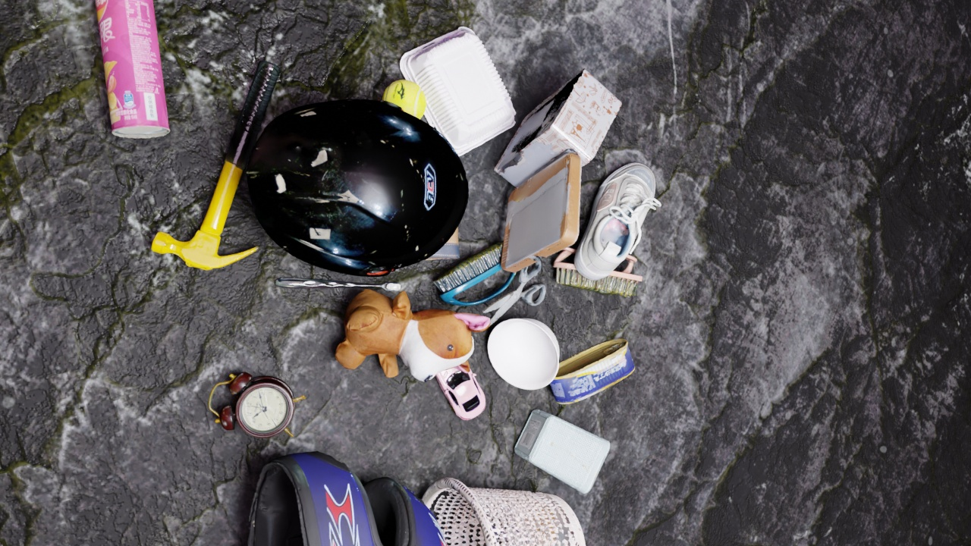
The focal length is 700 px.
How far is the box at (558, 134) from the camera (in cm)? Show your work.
Edge pixels: (511, 185), (608, 89)
Physical size ≈ 19.6 cm
Size in the image = √((608 − 511)² + (185 − 89)²) = 136 px
Depth = focal length × physical size ÷ size in the image = 700 × 19.6 ÷ 136 = 100.9 cm
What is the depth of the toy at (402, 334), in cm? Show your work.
Edge pixels: (345, 323), (474, 350)
Physical size ≈ 18.6 cm
Size in the image = √((474 − 345)² + (350 − 323)²) = 132 px
Depth = focal length × physical size ÷ size in the image = 700 × 18.6 ÷ 132 = 98.6 cm
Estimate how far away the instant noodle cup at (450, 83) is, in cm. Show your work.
Edge pixels: (434, 38), (486, 142)
Physical size ≈ 17.6 cm
Size in the image = √((486 − 434)² + (142 − 38)²) = 116 px
Depth = focal length × physical size ÷ size in the image = 700 × 17.6 ÷ 116 = 106.2 cm
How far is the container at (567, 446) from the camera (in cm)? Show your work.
Edge pixels: (521, 432), (600, 469)
Physical size ≈ 13.8 cm
Size in the image = √((600 − 521)² + (469 − 432)²) = 87 px
Depth = focal length × physical size ÷ size in the image = 700 × 13.8 ÷ 87 = 111.0 cm
